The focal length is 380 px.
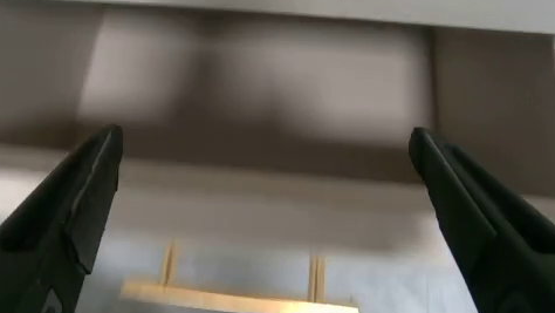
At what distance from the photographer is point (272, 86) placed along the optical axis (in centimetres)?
33.6

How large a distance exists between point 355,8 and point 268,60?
18.8 centimetres

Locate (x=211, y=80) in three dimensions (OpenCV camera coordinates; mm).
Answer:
(-59, -68, 336)

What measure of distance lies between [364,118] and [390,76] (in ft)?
0.14

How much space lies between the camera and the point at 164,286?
300 millimetres

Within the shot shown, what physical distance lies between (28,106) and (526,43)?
322 mm

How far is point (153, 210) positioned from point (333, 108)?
0.20 meters

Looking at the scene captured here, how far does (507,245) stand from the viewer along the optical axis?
0.09 meters

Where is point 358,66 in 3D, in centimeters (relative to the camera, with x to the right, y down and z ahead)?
(7.0, -7.9, 34.0)

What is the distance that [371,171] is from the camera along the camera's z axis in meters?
0.33

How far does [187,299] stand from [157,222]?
0.14 meters

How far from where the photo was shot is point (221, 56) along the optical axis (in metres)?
0.34

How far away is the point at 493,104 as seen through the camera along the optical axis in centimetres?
25.6

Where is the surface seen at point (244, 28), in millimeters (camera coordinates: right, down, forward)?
(-31, -117, 347)

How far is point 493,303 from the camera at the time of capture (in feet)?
0.31

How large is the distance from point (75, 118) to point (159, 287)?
0.16 metres

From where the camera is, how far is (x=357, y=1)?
0.15 meters

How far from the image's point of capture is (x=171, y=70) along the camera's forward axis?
0.34m
